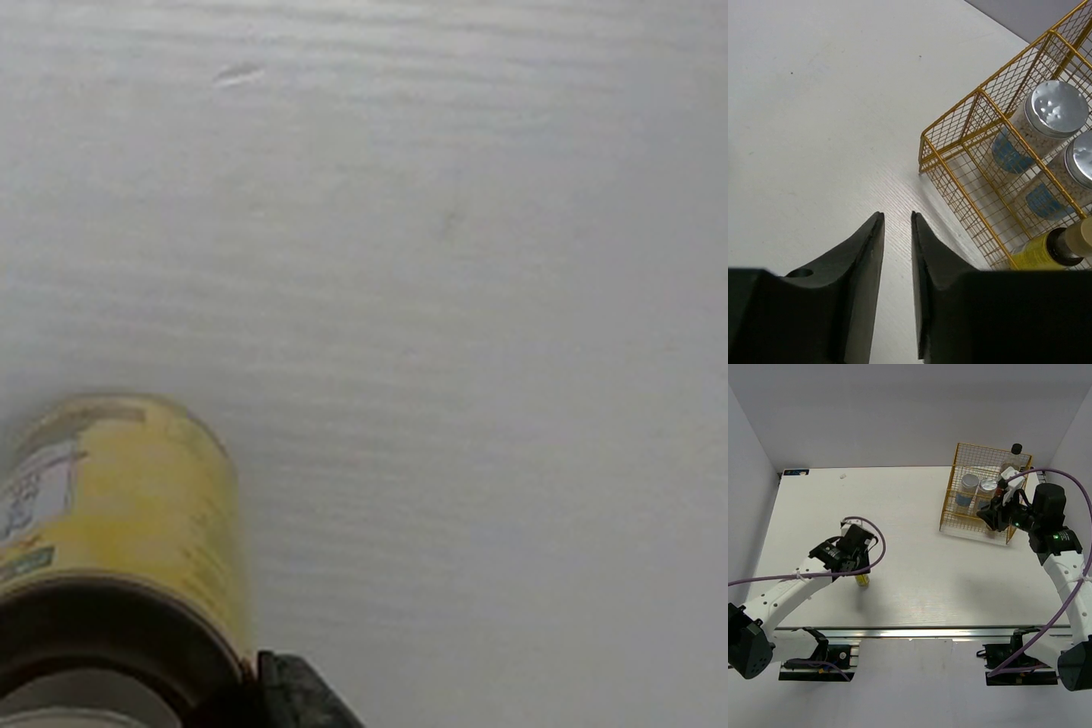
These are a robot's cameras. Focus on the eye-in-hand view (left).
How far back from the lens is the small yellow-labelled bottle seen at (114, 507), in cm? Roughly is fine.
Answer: 16 cm
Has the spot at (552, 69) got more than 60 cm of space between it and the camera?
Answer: no
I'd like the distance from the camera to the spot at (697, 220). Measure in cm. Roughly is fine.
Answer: 26 cm
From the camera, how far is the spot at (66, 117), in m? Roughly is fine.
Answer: 0.24 m
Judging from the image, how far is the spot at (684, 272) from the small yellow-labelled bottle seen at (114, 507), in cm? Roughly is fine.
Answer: 14 cm
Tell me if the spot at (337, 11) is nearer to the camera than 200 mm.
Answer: no
